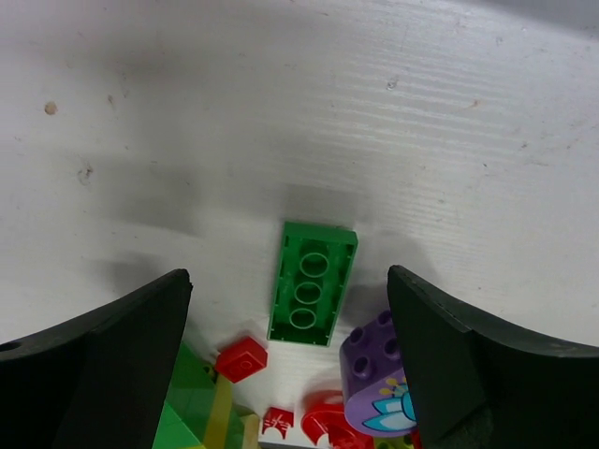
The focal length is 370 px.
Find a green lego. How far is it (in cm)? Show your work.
Pixel: (316, 253)
Endpoints: (276, 279), (344, 289)
Apparent size = sqrt((344 - 276)**2 + (289 - 279)**2) = 69 px
Actual size ~ 3.2 cm
Depth = focal length * actual size / apparent size = 370 * 3.2 / 69 = 17.2 cm
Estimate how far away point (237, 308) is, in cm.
19.2
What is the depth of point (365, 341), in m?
0.171
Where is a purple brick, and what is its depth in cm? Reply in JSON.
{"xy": [377, 399], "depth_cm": 15.6}
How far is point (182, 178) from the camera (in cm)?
15.5
